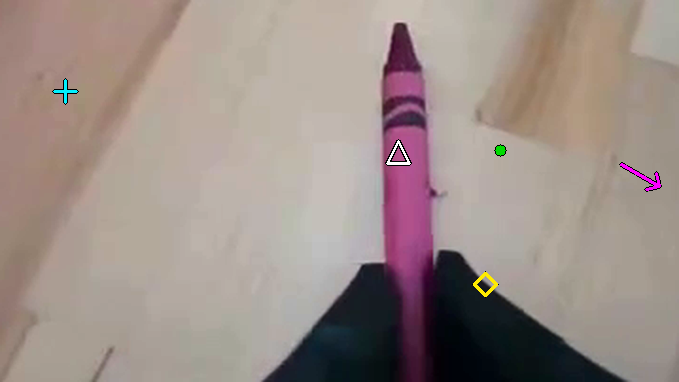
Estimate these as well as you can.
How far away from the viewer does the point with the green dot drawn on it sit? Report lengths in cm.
10.8 centimetres

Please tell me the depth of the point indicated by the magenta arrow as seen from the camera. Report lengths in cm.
10.4 centimetres

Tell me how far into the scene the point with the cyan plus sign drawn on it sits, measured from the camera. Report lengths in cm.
11.8 centimetres

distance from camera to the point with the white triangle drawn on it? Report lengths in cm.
10.2 centimetres

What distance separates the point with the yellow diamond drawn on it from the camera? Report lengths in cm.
9.4 centimetres

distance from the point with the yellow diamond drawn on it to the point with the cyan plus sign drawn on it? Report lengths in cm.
8.5 centimetres

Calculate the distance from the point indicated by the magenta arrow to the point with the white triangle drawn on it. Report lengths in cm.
4.5 centimetres

